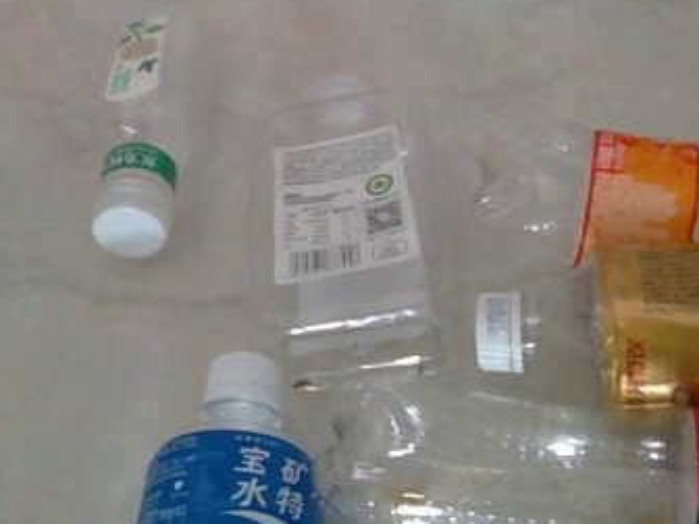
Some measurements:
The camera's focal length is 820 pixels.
If the photo were read like a map with north at the top, which of the blue-labelled bottle located at x=231, y=502 or the crushed orange-labelled bottle located at x=645, y=192 would be further north? -> the crushed orange-labelled bottle
If the arm slides the blue-labelled bottle located at x=231, y=502 to the left in the image, does that move it away from or toward the crushed orange-labelled bottle located at x=645, y=192? -> away from
If this photo were rotated a full 360 degrees, would the green-labelled bottle located at x=130, y=171 end up to the left or right of the crushed orange-labelled bottle located at x=645, y=192? -> left
A robot ignoring depth compares the image sizes of the green-labelled bottle located at x=130, y=171 and the blue-labelled bottle located at x=231, y=502. Would it underestimate or overestimate the true size of the blue-labelled bottle located at x=231, y=502 relative to the green-labelled bottle located at x=130, y=171? -> overestimate
